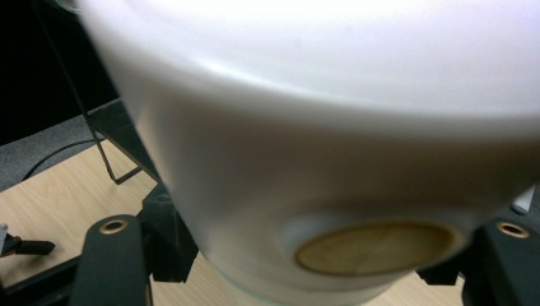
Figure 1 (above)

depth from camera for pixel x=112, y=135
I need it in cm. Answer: Around 37.9 cm.
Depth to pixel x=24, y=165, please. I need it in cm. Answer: It's roughly 114.8 cm from the lens.
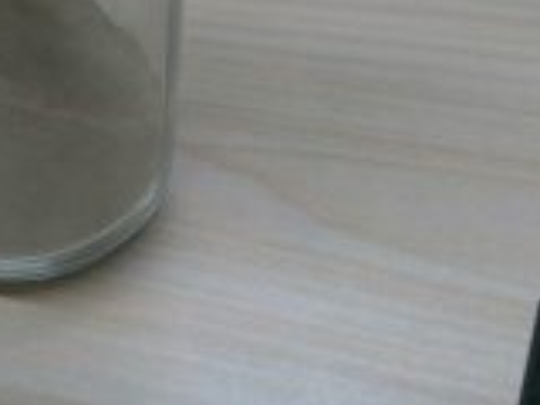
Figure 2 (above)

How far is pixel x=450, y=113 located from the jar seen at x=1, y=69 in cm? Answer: The distance is about 14.4 cm.
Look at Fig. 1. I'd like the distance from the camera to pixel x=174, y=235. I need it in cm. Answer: About 7.6 cm.
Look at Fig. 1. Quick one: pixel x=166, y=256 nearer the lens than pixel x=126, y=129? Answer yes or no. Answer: Yes
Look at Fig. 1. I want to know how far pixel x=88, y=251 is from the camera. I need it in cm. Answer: 6.0 cm or so.
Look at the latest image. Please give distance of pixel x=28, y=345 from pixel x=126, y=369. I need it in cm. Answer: My estimate is 2.2 cm.
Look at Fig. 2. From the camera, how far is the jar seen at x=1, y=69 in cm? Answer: It's about 12.3 cm away.
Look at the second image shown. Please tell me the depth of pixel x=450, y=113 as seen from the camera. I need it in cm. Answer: It's about 23.0 cm away.
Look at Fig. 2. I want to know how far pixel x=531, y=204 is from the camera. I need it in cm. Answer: It's 20.8 cm away.
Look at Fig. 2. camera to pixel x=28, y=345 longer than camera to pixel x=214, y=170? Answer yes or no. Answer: No
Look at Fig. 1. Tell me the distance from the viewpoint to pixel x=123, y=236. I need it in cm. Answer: Estimated at 6.5 cm.
